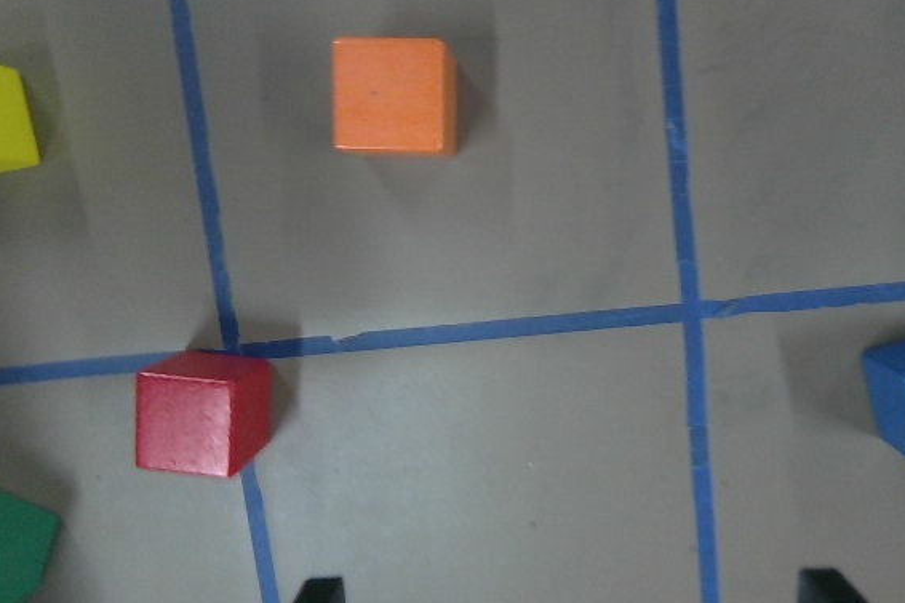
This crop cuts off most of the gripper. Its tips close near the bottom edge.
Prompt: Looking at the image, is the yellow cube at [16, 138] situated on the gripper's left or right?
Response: left

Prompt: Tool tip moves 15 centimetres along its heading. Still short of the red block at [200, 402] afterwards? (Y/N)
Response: Y

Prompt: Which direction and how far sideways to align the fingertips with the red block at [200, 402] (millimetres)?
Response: left 161

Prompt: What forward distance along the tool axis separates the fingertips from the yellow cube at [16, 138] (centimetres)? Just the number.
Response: 22.4

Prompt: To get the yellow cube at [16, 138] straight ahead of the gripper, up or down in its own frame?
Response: up

